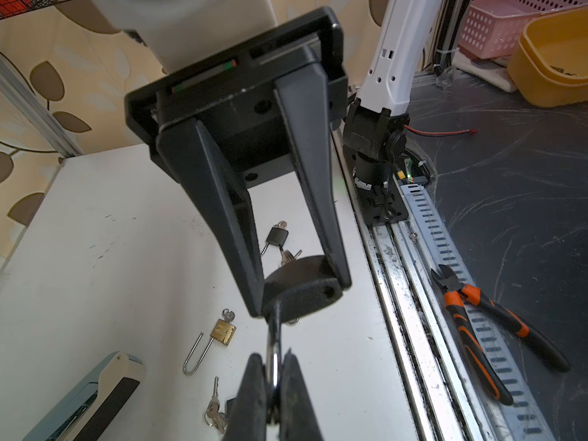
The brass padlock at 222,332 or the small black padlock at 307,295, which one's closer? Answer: small black padlock
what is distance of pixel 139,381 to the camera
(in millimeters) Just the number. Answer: 360
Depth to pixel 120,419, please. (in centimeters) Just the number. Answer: 34.3
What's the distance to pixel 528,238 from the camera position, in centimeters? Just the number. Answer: 42.5
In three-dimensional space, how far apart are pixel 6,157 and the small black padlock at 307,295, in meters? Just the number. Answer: 0.827
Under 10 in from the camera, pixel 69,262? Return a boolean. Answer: False
